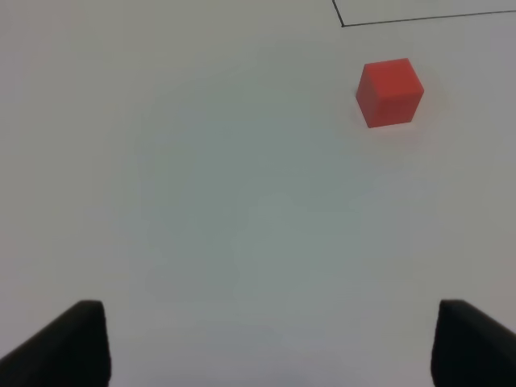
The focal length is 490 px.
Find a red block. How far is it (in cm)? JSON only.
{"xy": [391, 90], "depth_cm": 39.7}
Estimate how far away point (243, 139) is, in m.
0.411
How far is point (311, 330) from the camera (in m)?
0.323
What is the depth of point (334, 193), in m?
0.383
